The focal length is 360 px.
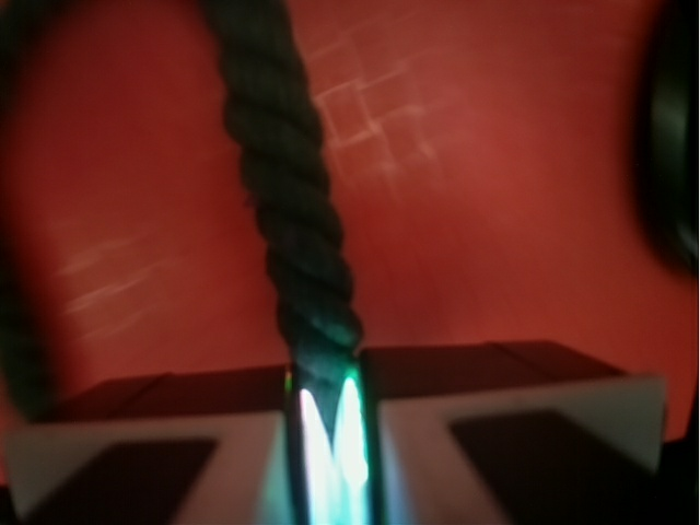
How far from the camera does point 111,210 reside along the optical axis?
0.08 m

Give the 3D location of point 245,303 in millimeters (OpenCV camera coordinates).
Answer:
(-21, 9, 87)

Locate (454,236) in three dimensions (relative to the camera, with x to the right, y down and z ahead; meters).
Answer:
(0.030, -0.008, 0.087)

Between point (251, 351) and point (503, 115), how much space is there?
0.08m

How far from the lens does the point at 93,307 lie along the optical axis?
0.08 m

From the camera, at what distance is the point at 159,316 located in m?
0.09

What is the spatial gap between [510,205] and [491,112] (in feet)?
0.07

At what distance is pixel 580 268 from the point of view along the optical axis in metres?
0.09

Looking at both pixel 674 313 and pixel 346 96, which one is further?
pixel 674 313

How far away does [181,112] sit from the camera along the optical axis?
73 millimetres

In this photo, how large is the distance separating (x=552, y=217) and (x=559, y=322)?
0.03m

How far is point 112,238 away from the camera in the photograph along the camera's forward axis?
8.0 cm

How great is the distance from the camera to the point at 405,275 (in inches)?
3.50

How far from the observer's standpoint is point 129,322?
86 mm

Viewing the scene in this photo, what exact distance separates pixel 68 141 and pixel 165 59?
2.7cm

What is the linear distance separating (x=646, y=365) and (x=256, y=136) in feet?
0.44

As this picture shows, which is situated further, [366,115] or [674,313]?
[674,313]

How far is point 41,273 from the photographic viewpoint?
0.263ft

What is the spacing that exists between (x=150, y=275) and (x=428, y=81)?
7.6 centimetres

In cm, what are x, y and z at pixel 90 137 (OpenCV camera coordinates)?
(-5.1, -2.8, 7.3)
